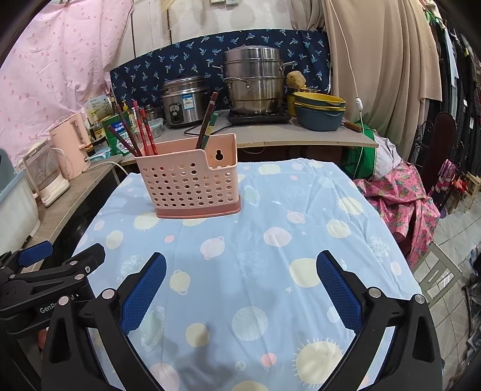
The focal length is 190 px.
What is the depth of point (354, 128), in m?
0.719
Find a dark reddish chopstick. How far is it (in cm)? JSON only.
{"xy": [142, 112], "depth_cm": 30.5}
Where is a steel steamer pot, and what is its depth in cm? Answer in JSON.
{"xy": [252, 71], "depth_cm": 62.6}
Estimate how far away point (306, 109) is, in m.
0.647
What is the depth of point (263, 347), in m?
0.176
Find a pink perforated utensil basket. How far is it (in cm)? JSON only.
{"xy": [189, 182], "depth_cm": 32.3}
